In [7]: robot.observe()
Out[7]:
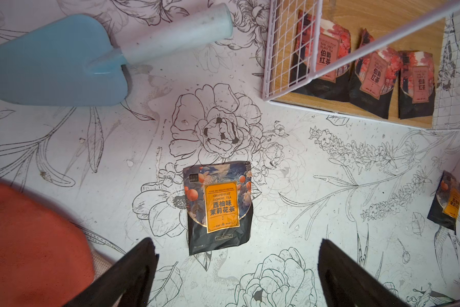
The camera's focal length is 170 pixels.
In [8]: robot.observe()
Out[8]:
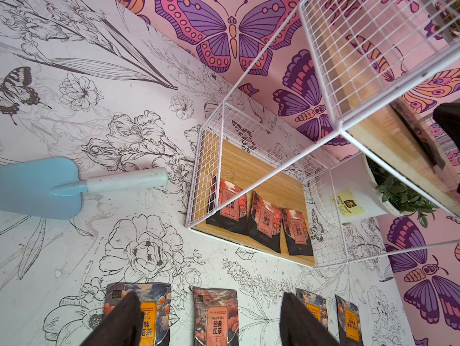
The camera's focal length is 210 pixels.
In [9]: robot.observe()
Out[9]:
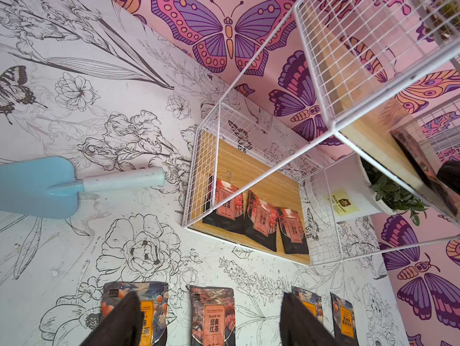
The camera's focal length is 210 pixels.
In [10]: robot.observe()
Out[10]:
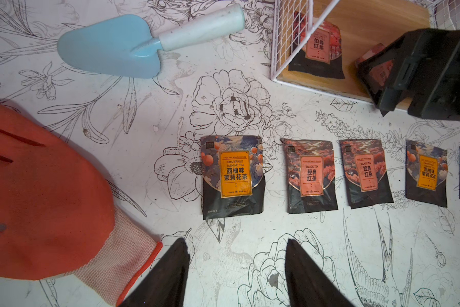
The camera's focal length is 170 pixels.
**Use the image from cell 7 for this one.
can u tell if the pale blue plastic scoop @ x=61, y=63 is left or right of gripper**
left

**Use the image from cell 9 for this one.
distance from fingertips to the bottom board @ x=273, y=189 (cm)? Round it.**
39 cm

